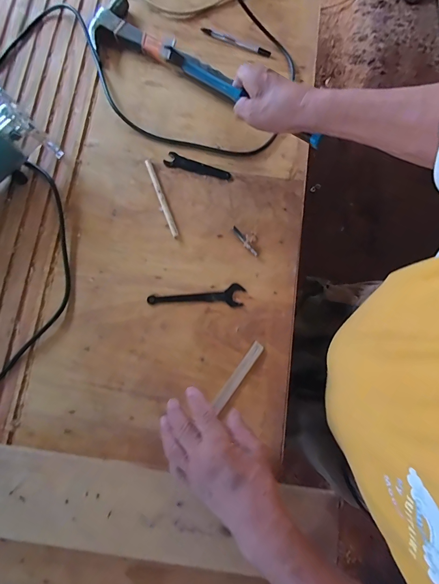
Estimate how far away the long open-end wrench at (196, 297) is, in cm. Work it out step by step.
Opposite edges: (147, 302), (242, 303)
Actual span across the view ~ 14.8 cm
Span in pixels = sqrt((242 - 147)**2 + (303 - 302)**2) = 95 px
Focal length ~ 320 px
Depth = focal length * actual span / span in pixels = 320 * 14.8 / 95 = 49.9 cm
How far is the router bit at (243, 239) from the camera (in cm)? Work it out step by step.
Opposite edges: (232, 229), (258, 253)
Actual span across the view ~ 5.7 cm
Span in pixels = sqrt((258 - 232)**2 + (253 - 229)**2) = 35 px
Depth = focal length * actual span / span in pixels = 320 * 5.7 / 35 = 52.1 cm
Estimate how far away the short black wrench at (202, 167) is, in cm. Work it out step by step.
Opposite edges: (163, 160), (231, 176)
Actual span across the view ~ 11.8 cm
Span in pixels = sqrt((231 - 163)**2 + (176 - 160)**2) = 70 px
Depth = focal length * actual span / span in pixels = 320 * 11.8 / 70 = 53.9 cm
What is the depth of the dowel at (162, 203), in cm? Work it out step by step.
Opposite edges: (146, 159), (176, 239)
Actual span across the view ~ 14.0 cm
Span in pixels = sqrt((176 - 146)**2 + (239 - 159)**2) = 85 px
Depth = focal length * actual span / span in pixels = 320 * 14.0 / 85 = 52.7 cm
